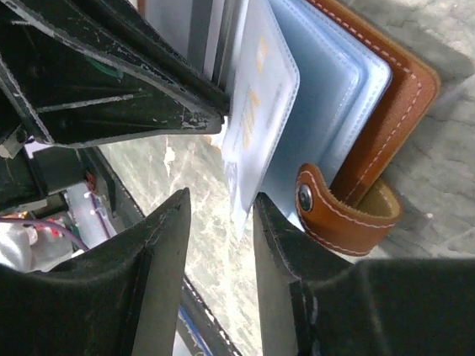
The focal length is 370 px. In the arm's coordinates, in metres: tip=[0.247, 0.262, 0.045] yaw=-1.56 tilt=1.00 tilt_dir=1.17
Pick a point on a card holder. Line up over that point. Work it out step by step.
Card holder: pixel (347, 208)
Where the gripper would land: (233, 192)
Offset right in the image: about 0.049 m
Offset up in the image: about 0.020 m, ignoring height (the point only appears below the landing spot because of the viewpoint)
Image right, in the arm's axes = (cos(yaw), sin(yaw)) = (cos(-1.56), sin(-1.56)) = (0.011, -1.000)
Image up, in the arm's axes = (-sin(yaw), cos(yaw)) = (1.000, 0.011)
Move = offset right * image right + offset up * image up = 0.049 * (0.011, -1.000) + 0.020 * (1.000, 0.011) = (0.021, -0.049) m
Target = tip + move = (0.247, 0.262) + (0.021, -0.049) = (0.268, 0.213) m
Distance to move = sqrt(0.021^2 + (-0.049)^2) = 0.053 m
Already lined up (within 0.02 m)? 0.053 >= 0.02, so no
